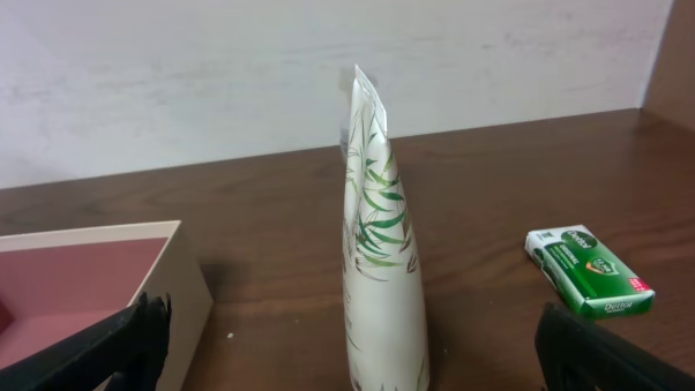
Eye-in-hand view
Q1. If I'm looking through this camera, how far away is the point at (457, 347) (inches)? Digits only.
A1. 10.8

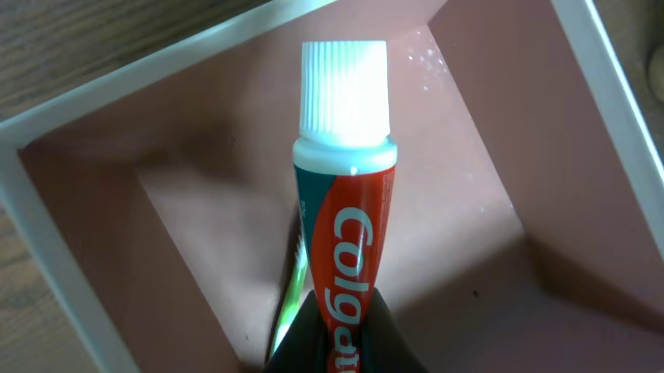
Q2. If I'm looking through this camera, how far away is the point at (442, 174) (inches)? Digits only.
A2. 8.1

